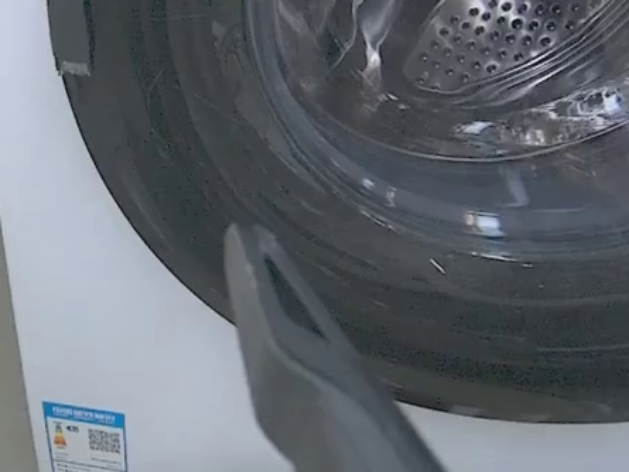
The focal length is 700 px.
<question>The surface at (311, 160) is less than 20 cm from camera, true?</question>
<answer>No</answer>
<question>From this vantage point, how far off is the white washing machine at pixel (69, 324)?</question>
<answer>I'd say 48.5 cm.</answer>
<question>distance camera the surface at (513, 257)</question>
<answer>That's 44.6 cm.</answer>
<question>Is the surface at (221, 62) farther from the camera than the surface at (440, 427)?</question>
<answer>No</answer>
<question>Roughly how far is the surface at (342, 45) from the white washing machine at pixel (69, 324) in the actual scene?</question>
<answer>The distance is about 26.9 cm.</answer>
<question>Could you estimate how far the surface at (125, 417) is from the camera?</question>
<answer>Looks like 53.9 cm.</answer>
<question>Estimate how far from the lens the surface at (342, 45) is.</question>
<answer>Approximately 41.9 cm.</answer>
